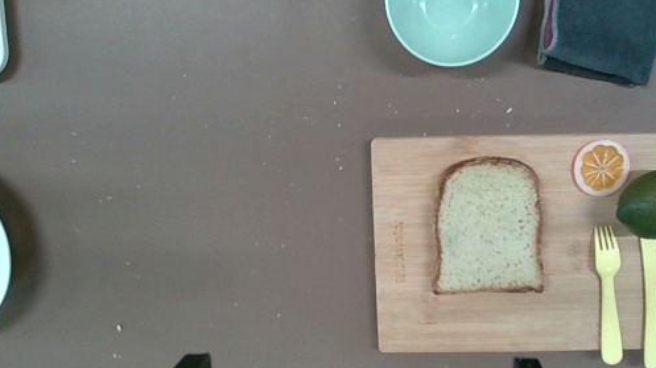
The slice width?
10.6 cm
